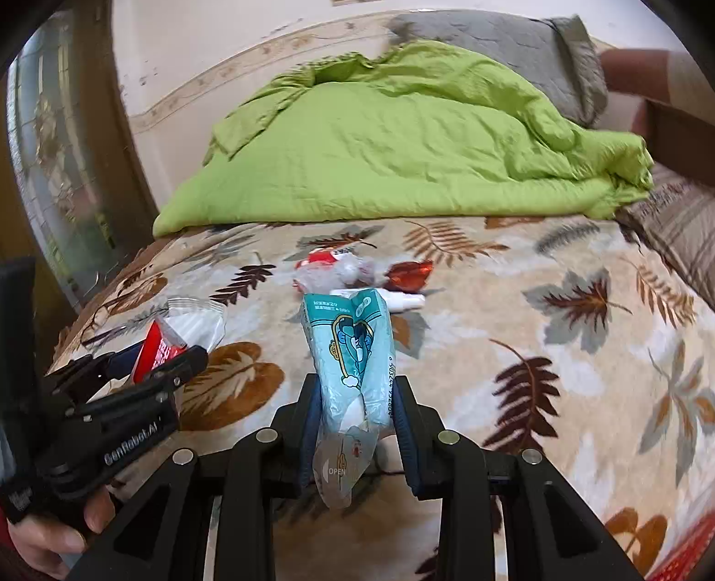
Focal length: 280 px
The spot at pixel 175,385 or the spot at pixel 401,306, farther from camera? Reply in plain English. The spot at pixel 401,306, by depth.
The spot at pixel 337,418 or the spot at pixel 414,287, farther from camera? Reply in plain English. The spot at pixel 414,287, by depth.
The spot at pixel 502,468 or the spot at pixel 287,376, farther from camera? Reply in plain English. The spot at pixel 287,376, by depth.
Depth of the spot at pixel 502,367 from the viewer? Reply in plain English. Maybe 21.3 centimeters.
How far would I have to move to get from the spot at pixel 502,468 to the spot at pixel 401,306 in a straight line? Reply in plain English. That's roughly 23.0 centimeters.
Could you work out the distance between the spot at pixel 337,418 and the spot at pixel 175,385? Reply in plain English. 10.3 centimeters
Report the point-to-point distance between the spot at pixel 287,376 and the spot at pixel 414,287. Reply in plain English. The distance is about 15.7 centimeters.
